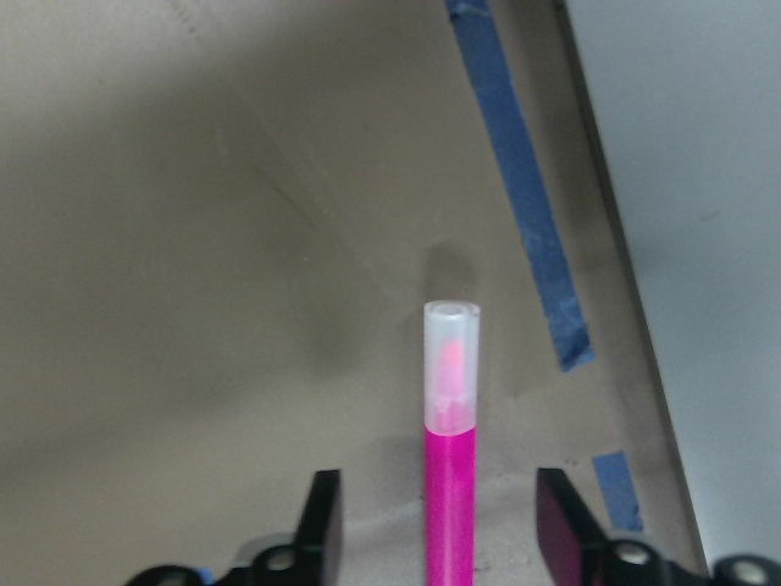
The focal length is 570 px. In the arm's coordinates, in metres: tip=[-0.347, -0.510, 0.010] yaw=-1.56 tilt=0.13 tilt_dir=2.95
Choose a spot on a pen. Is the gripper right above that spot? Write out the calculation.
Pen: pixel (452, 322)
Where the gripper would land: (436, 477)
Offset right in the picture ≈ 0.005 m
Offset up in the picture ≈ 0.049 m
Picture right, in the arm's axes = (cos(yaw), sin(yaw)) = (cos(-1.56), sin(-1.56)) = (0.011, -1.000)
Picture up, in the arm's axes = (-sin(yaw), cos(yaw)) = (1.000, 0.011)
Move = offset right × picture right + offset up × picture up = 0.005 × (0.011, -1.000) + 0.049 × (1.000, 0.011) = (0.049, -0.004) m
New position = tip + move = (-0.347, -0.510) + (0.049, -0.004) = (-0.298, -0.514) m
Distance to move = √(0.049² + (-0.004)²) = 0.049 m
Lined up (within 0.02 m)? 0.049 ≥ 0.02, so no
